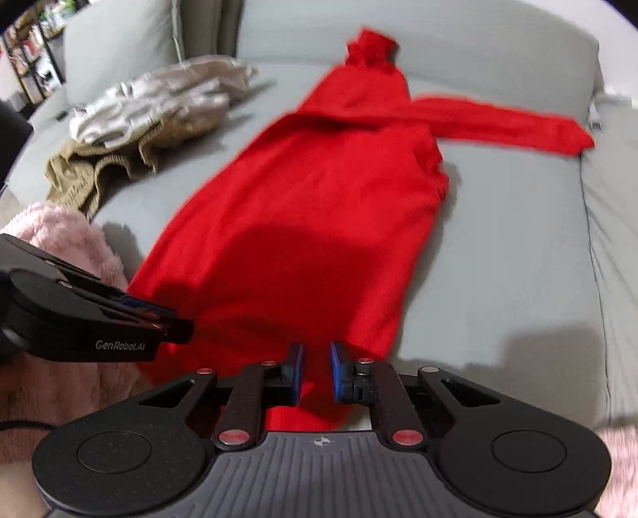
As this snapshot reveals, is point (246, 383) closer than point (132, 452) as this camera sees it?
No

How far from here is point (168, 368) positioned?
6.44 inches

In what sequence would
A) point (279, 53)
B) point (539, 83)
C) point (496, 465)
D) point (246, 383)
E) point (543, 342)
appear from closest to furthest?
1. point (496, 465)
2. point (246, 383)
3. point (543, 342)
4. point (539, 83)
5. point (279, 53)

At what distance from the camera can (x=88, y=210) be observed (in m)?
0.264

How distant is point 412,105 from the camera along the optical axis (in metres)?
0.349

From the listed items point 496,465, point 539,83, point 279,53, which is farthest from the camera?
point 279,53

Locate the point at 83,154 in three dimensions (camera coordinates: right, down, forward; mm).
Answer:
(-289, -147, 243)

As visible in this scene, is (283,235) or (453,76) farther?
(453,76)

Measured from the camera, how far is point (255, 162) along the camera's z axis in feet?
0.898

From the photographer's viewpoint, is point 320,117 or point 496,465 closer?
point 496,465

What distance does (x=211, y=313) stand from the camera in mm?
178

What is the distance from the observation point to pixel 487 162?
0.294m

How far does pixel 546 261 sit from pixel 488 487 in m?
0.246

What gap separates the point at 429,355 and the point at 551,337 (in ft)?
0.344

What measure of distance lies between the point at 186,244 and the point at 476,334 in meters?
0.218

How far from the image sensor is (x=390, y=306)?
0.168 meters

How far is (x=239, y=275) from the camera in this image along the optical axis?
18.7cm

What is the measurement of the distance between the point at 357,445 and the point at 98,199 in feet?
1.177

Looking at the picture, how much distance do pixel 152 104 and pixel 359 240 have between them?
12.66 inches

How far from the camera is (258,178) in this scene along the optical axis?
254mm

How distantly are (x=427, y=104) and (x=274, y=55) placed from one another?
18.92 inches

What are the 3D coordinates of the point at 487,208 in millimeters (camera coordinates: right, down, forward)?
(157, -65, 247)

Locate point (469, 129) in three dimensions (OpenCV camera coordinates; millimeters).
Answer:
(195, -196, 325)
